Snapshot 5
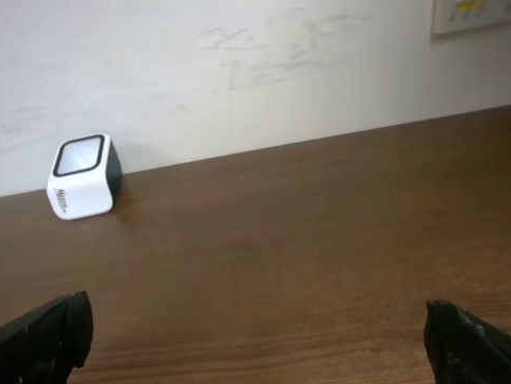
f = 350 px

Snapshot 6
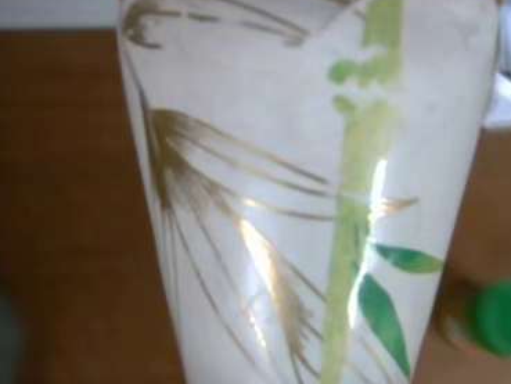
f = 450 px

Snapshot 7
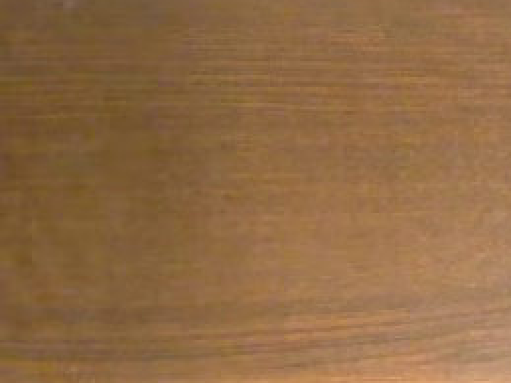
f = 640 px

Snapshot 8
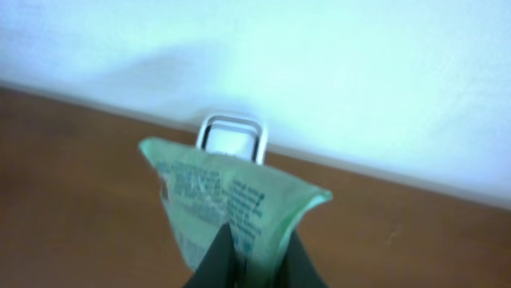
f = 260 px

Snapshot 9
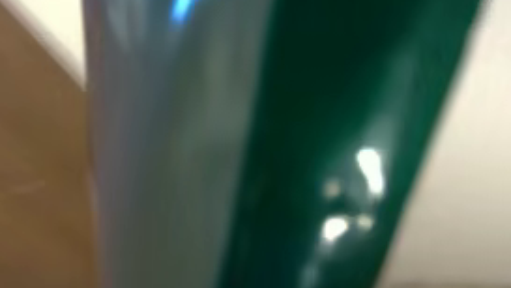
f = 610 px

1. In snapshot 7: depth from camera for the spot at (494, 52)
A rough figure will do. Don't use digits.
four hundred forty-two millimetres
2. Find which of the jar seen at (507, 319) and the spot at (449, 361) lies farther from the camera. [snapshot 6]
the spot at (449, 361)
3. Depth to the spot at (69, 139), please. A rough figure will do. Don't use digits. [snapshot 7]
four hundred forty-three millimetres
